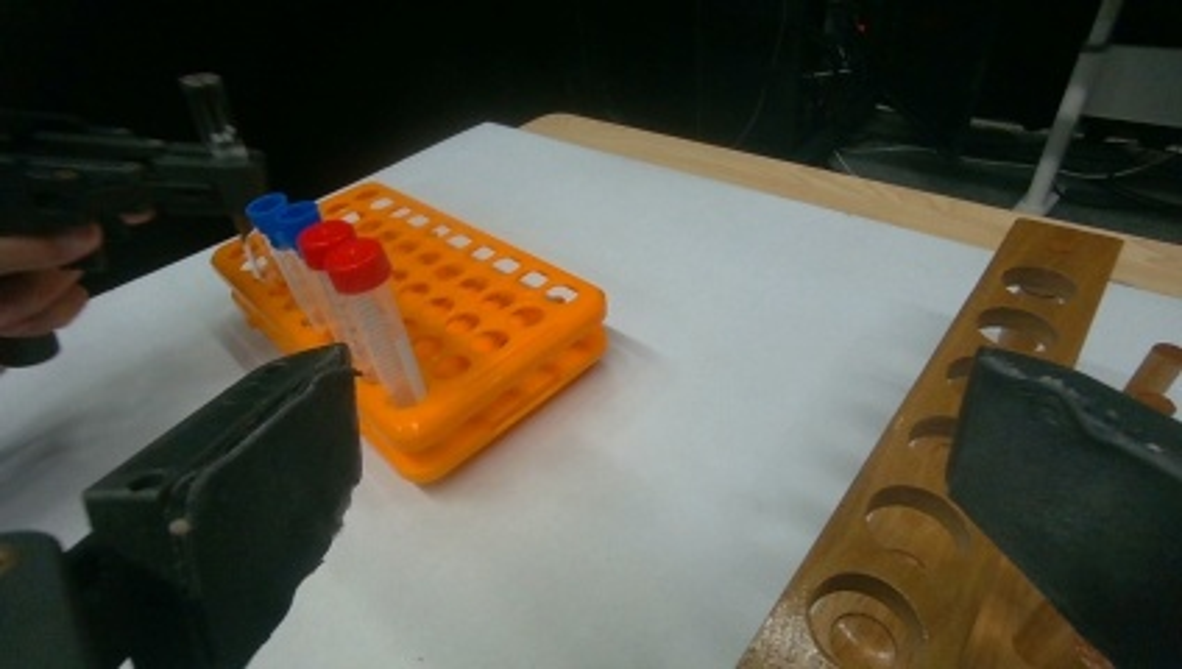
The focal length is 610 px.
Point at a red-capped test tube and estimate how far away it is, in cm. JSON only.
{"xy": [355, 263], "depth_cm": 20.4}
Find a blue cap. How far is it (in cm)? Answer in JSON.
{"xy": [296, 216], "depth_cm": 23.8}
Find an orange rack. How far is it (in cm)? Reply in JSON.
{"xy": [503, 313], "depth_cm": 29.6}
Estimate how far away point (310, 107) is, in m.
1.05
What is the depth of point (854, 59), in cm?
179.6
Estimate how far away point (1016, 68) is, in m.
1.73
